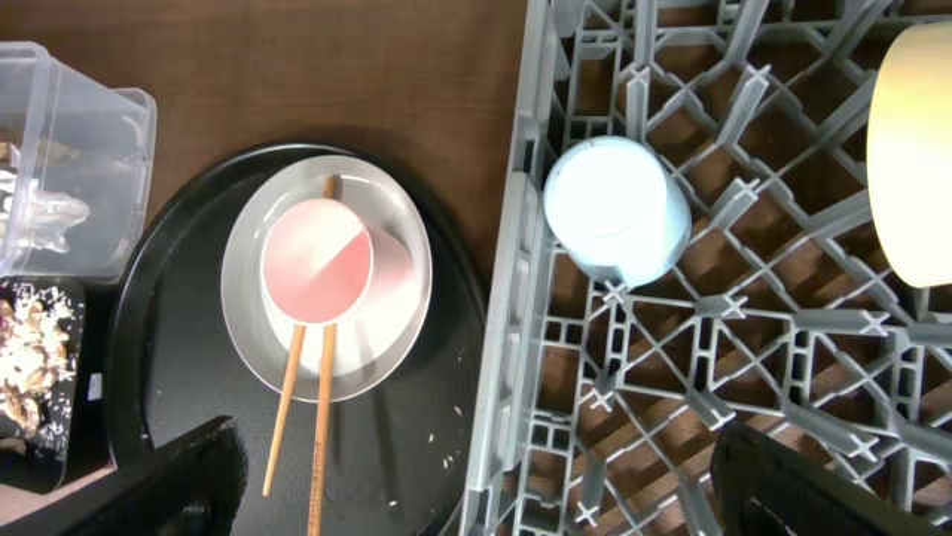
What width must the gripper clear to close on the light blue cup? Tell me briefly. The true width of the light blue cup is 57 millimeters.
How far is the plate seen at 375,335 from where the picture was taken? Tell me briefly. The camera sees the plate seen at 375,335 at a depth of 365 millimeters.
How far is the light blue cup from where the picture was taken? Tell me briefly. The camera sees the light blue cup at a depth of 221 millimeters.
